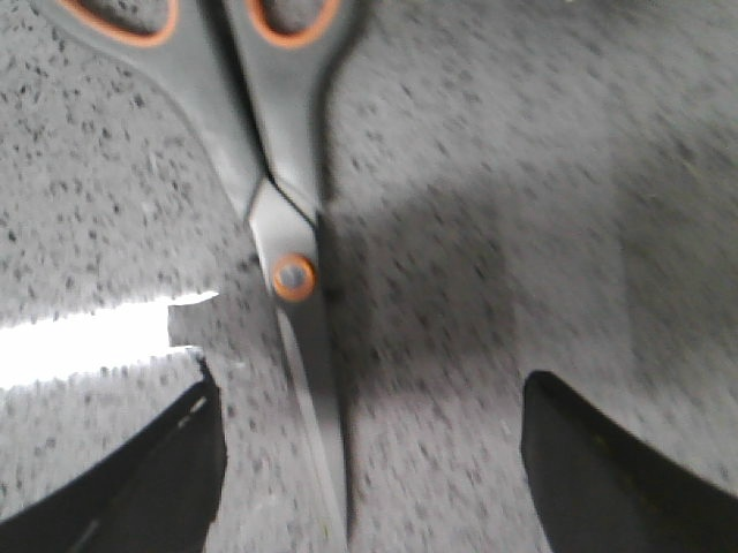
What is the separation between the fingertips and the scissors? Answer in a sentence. The scissors lies roughly 3.4 inches from the fingertips.
